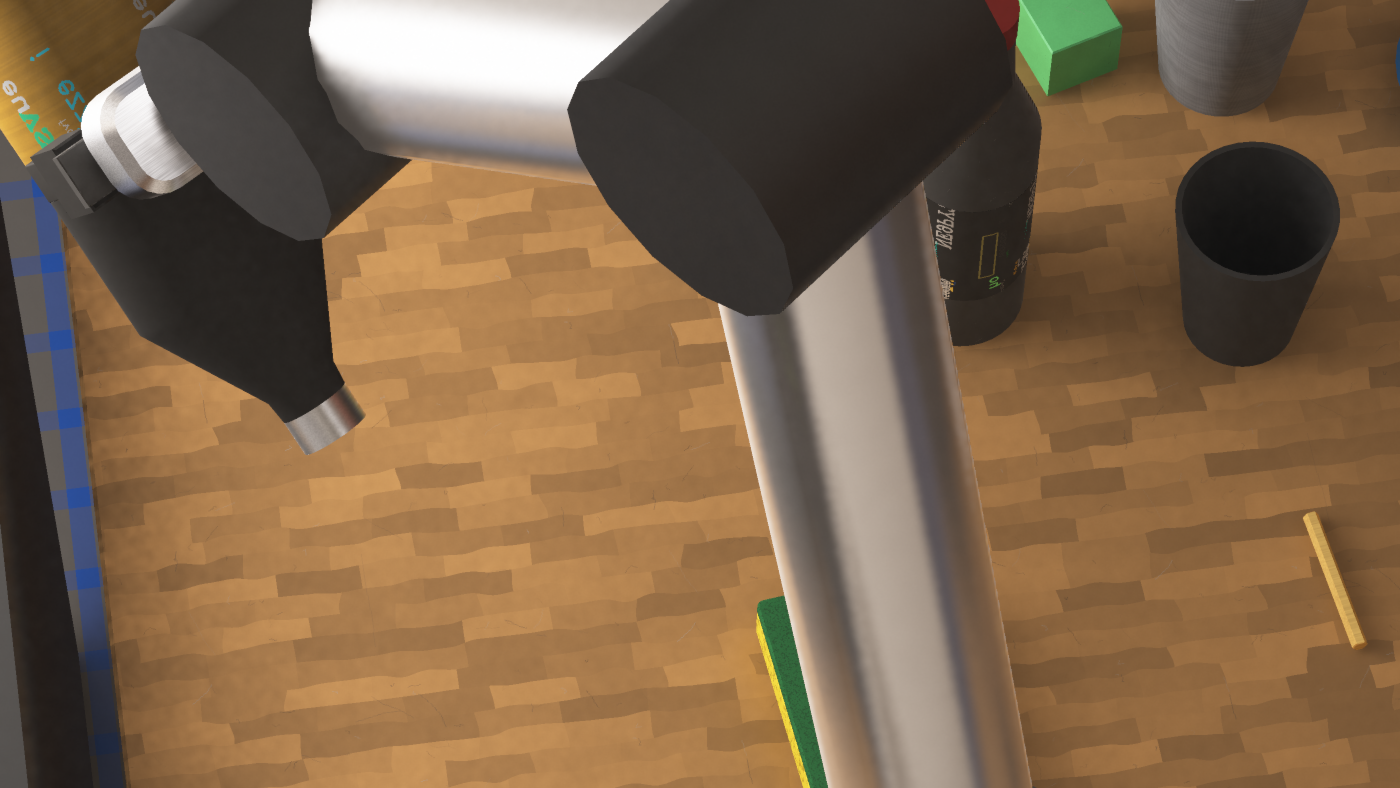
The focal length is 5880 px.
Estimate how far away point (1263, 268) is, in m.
2.701
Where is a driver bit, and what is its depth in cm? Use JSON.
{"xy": [1335, 580], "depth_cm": 262.4}
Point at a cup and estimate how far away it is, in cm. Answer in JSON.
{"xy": [1251, 248], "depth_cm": 269.4}
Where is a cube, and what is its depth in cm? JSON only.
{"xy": [1068, 41], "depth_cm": 273.2}
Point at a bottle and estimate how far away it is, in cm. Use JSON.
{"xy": [182, 236], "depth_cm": 235.2}
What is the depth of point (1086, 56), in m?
2.745
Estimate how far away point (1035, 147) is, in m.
2.580
